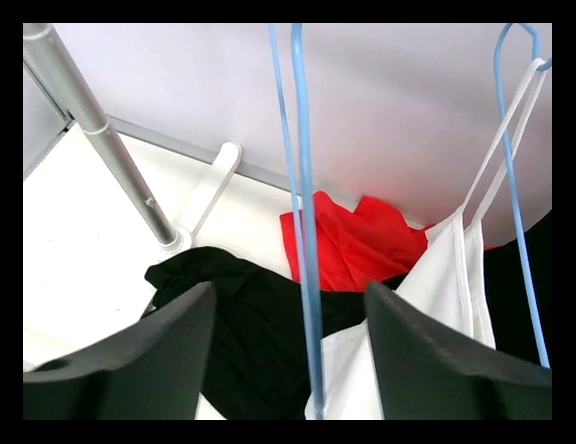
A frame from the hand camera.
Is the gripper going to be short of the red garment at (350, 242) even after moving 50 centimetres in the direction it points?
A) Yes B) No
B
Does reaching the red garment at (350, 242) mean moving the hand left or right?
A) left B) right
B
